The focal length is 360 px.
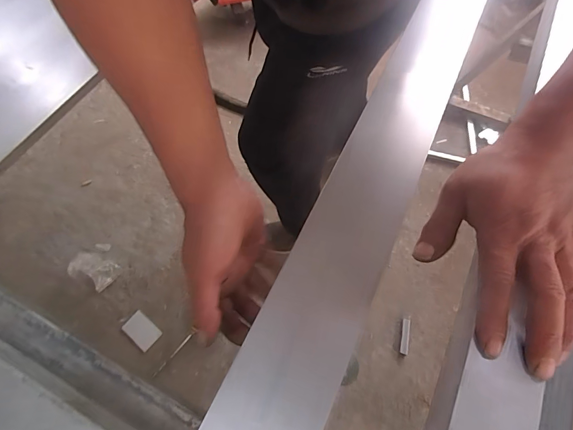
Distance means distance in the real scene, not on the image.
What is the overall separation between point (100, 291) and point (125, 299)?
0.396 ft

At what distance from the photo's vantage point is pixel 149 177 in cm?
146.8

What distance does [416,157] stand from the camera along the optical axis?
36.4 cm

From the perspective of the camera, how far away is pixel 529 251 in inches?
9.79

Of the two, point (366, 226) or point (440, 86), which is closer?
point (366, 226)

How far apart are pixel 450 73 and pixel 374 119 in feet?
0.399

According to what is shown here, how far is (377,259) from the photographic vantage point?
302mm

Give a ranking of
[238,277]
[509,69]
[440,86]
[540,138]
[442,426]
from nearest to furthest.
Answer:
[442,426] < [540,138] < [238,277] < [440,86] < [509,69]

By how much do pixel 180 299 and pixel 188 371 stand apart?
221mm

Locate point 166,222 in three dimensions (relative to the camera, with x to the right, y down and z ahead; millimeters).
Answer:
(-442, 29, 1320)

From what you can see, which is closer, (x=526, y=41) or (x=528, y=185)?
(x=528, y=185)

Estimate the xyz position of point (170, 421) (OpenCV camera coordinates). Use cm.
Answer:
(-8.9, 15.7, 27.4)

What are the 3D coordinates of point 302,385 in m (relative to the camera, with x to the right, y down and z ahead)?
(0.012, 0.126, 0.265)

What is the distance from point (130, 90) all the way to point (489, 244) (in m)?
0.291

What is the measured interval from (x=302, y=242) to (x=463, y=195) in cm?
13.5

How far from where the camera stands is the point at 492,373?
0.242 m

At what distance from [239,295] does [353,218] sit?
138 millimetres

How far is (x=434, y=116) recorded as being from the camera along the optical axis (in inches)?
15.15

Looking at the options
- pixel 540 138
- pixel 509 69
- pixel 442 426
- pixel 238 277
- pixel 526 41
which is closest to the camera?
pixel 442 426

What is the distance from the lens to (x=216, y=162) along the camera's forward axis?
30.9 cm

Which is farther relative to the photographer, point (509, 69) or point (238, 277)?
point (509, 69)

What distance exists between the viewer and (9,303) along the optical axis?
1.051 ft

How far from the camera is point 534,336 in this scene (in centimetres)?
23.7
